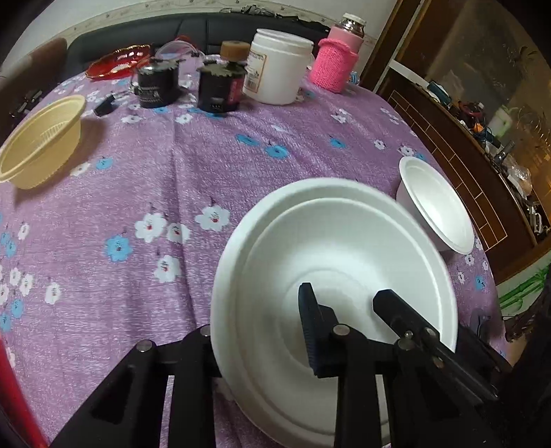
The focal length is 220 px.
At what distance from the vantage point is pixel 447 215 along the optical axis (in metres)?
0.218

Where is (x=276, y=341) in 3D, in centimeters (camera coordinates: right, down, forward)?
(0.0, 6.8, 11.1)

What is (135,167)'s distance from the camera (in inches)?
6.30

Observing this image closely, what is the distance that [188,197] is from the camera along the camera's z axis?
15.8cm

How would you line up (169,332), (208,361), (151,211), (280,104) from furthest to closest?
(280,104) → (151,211) → (169,332) → (208,361)

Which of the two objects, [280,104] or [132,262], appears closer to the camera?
[132,262]

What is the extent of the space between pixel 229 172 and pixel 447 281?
0.193 m

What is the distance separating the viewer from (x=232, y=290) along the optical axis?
79 mm

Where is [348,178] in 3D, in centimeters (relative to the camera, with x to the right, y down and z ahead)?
(7.9, -5.0, 21.9)

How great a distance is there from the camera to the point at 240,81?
0.700ft

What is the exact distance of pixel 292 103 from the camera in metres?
0.294

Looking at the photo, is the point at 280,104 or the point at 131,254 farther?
the point at 280,104

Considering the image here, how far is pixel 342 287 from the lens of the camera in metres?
0.144

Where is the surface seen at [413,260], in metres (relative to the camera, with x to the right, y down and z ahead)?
(0.100, 0.025, 0.131)

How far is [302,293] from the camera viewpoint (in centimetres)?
12.0

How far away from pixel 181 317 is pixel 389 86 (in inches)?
57.71

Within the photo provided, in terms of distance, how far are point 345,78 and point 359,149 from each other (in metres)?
0.220

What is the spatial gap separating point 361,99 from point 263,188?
403mm

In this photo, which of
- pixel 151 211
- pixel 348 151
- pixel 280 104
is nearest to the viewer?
pixel 151 211

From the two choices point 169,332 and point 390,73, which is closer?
point 169,332

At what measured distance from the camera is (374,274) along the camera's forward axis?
14.8 centimetres

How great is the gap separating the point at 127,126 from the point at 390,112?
52.9 cm

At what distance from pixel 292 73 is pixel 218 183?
0.651 feet
